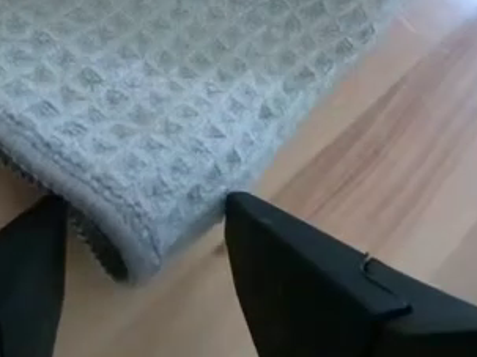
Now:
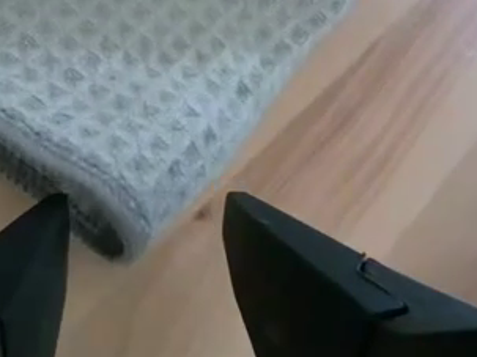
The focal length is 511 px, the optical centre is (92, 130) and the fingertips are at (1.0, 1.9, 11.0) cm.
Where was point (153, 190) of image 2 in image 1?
[169, 218]
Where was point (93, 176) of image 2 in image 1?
[106, 200]
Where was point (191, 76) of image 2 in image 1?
[214, 92]
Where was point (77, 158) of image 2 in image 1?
[90, 176]
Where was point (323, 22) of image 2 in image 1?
[350, 51]
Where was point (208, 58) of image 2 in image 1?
[231, 78]
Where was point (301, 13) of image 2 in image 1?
[327, 40]
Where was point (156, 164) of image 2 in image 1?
[175, 189]
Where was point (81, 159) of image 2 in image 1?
[93, 178]
